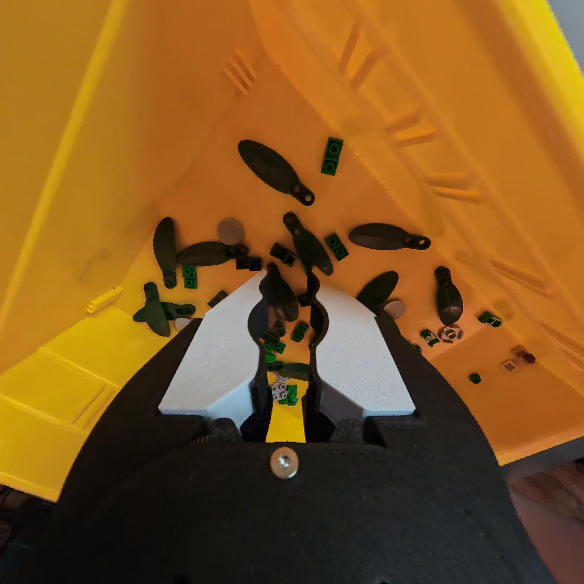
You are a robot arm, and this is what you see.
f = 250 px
As for the point at (x=146, y=334) and the point at (x=523, y=565), the farther away is the point at (x=146, y=334).
The point at (x=471, y=43) is at a depth of 1.6 inches.
When the point at (x=441, y=496) and the point at (x=240, y=213) are compared by camera distance, the farther is the point at (x=240, y=213).
How much farther the point at (x=168, y=159) is than the point at (x=412, y=113) from the camera: 1.8 inches.
The direct distance between the point at (x=441, y=496) and the point at (x=471, y=43) works out to 3.1 inches.
